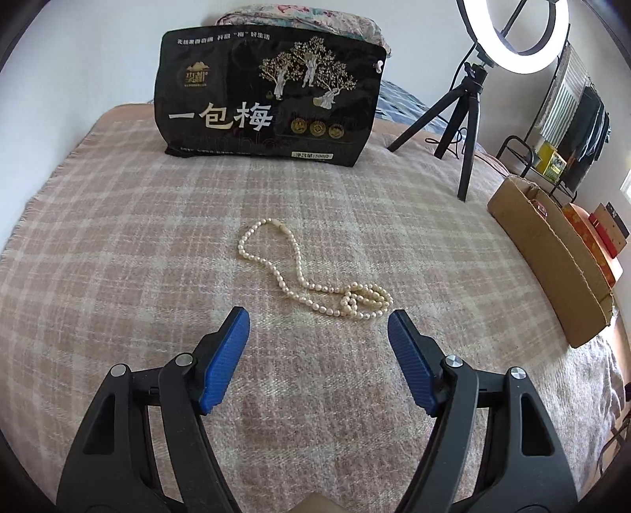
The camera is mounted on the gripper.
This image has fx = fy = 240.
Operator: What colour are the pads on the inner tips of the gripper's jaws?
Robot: Blue
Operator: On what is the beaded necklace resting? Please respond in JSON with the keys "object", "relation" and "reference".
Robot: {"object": "beaded necklace", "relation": "on", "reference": "checked fabric cover"}
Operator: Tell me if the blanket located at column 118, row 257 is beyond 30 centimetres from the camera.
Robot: no
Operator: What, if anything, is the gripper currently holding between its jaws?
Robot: The gripper is not holding anything between its jaws.
